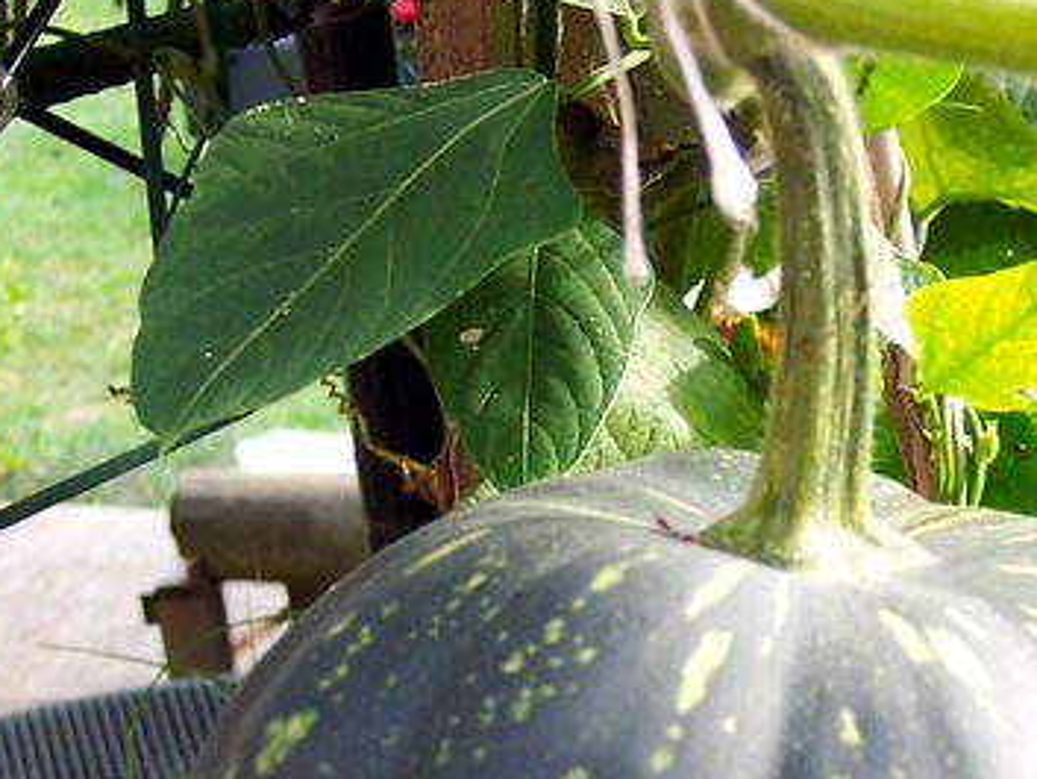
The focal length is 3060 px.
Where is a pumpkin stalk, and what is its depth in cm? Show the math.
Pixel: (815, 324)
Edge pixels: (815, 54), (815, 565)
Apparent size = 565 - 54 = 511 px
Real size ≈ 8.1 cm
Depth = focal length × real size / apparent size = 3060 × 8.1 / 511 = 48.5 cm
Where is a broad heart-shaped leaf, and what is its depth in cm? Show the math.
Pixel: (336, 236)
Edge pixels: (130, 371), (553, 95)
Apparent size = √((553 - 130)² + (371 - 95)²) = 505 px
Real size ≈ 9.7 cm
Depth = focal length × real size / apparent size = 3060 × 9.7 / 505 = 58.8 cm
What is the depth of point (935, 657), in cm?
48.6
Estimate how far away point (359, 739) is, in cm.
48.7
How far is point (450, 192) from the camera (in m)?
0.597
